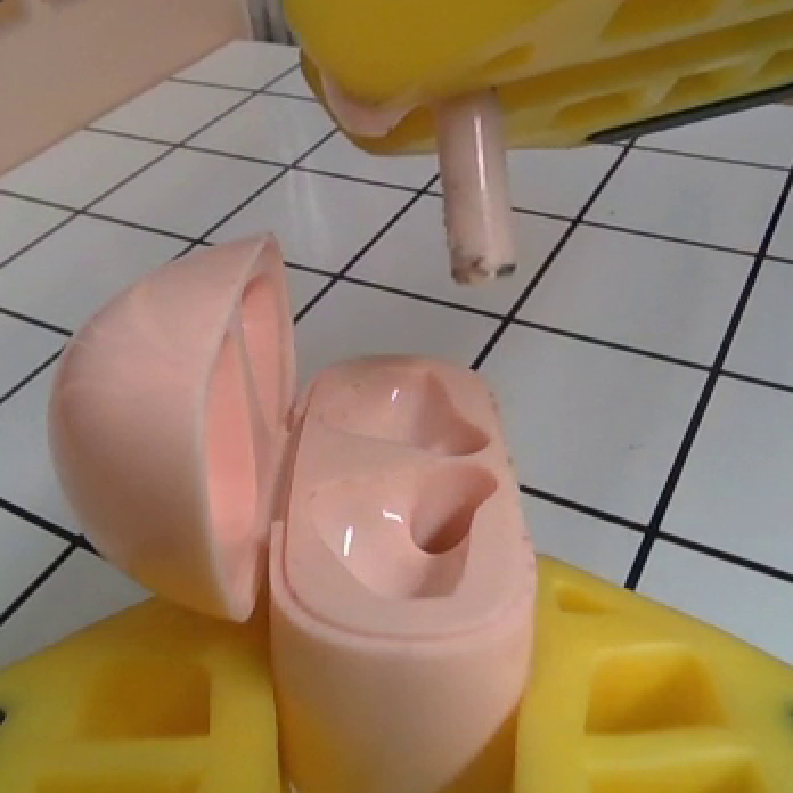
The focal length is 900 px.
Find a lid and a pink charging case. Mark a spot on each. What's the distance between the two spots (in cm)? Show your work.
Lid: at (174, 386), depth ≈ 6.4 cm
Pink charging case: at (365, 495), depth ≈ 7.6 cm
Difference in the image plane ≈ 1.7 cm
Depth difference = 7.6 − 6.4 = 1.2 cm
Distance = √(difference in the image plane² + depth difference²) = √(1.7² + 1.2²) = 2.1 cm
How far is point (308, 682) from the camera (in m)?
0.063
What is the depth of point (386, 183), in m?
0.578
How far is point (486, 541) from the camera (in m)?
0.070
